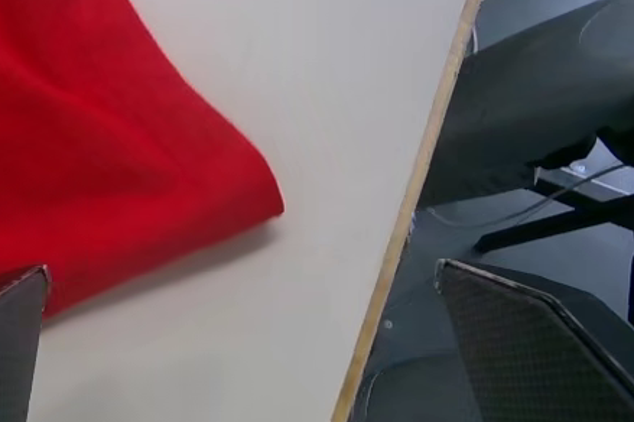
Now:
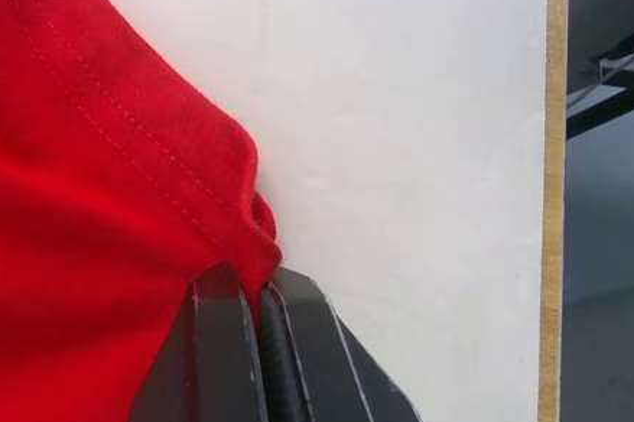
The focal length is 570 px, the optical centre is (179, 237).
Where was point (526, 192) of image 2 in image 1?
[382, 188]
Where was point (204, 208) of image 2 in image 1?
[166, 148]
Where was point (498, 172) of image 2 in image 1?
[368, 172]
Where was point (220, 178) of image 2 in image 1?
[182, 132]
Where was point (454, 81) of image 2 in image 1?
[356, 109]
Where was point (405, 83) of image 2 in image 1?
[324, 102]
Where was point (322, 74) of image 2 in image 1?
[270, 84]
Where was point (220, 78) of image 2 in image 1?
[199, 70]
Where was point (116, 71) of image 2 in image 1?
[129, 48]
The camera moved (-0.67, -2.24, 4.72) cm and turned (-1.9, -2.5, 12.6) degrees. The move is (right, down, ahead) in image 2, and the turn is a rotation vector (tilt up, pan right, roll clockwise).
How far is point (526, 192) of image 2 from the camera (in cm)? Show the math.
Same point in image 1: (382, 188)
Lens distortion: small
Corrected for the turn = (382, 188) rotated by (1.9, 2.5, -12.6) degrees = (393, 121)
Disparity in x = 393 - 526 = -133 px
Pixels from centre = 393 - 179 = 214 px
Depth = (focal length * move right - pixels from centre * move ahead) / disparity = (570 * (-0.67) - 214 * 4.72) / (-133) = (-381.9 - 1010.08) / (-133) = -1391.98 / (-133) = 10.5 cm
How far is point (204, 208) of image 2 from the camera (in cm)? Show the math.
Same point in image 1: (166, 148)
Lens distortion: small
Corrected for the turn = (166, 148) rotated by (1.9, 2.5, -12.6) degrees = (169, 131)
Disparity in y = 131 - 208 = -77 px
Pixels from centre = 131 - 237 = -106 px
Depth = (focal length * move down - pixels from centre * move ahead) / disparity = (570 * (-2.24) - (-106) * 4.72) / (-77) = (-1276.8 - (-500.32)) / (-77) = -776.48 / (-77) = 10.1 cm
